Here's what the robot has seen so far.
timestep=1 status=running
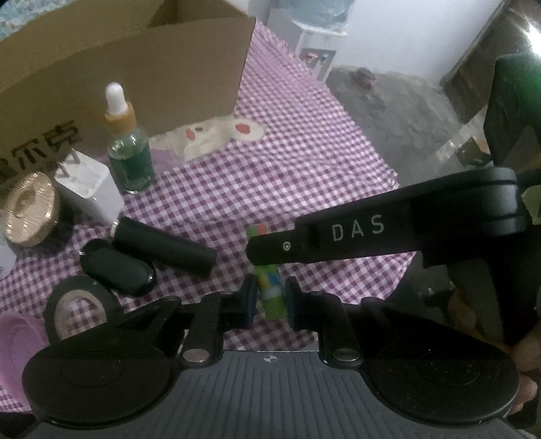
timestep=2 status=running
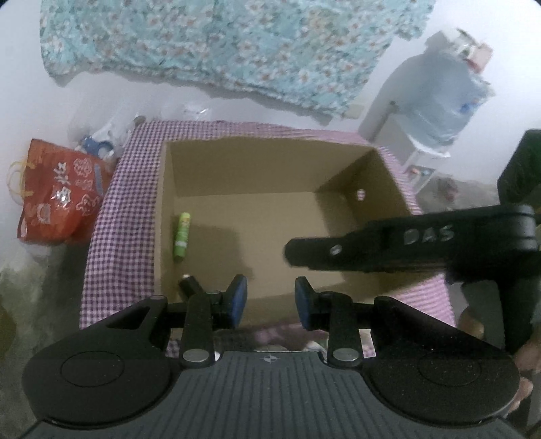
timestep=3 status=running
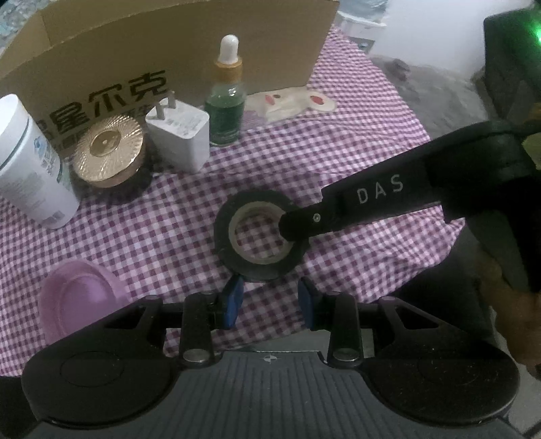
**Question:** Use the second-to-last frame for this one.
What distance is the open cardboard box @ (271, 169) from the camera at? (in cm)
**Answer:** roughly 36.0 cm

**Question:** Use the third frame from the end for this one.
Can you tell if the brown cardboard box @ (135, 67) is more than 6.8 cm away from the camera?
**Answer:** yes

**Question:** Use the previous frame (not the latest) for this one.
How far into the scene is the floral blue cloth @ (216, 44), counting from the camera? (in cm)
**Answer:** roughly 66.4 cm

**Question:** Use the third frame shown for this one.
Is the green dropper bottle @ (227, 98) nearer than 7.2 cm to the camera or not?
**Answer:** no

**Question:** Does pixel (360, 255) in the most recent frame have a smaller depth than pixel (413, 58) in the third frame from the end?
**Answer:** yes

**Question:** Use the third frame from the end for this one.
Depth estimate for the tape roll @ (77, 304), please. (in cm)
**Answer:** roughly 13.8 cm

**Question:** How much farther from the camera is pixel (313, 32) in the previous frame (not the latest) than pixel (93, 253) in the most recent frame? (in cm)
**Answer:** 51.2 cm

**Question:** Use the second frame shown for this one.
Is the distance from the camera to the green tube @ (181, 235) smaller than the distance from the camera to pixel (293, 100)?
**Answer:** yes

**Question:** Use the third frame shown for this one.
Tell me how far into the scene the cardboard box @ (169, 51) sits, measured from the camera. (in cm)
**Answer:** roughly 14.4 cm

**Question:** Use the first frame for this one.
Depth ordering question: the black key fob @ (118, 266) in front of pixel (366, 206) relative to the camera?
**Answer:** no

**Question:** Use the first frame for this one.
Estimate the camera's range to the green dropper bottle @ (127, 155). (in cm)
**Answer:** roughly 14.5 cm

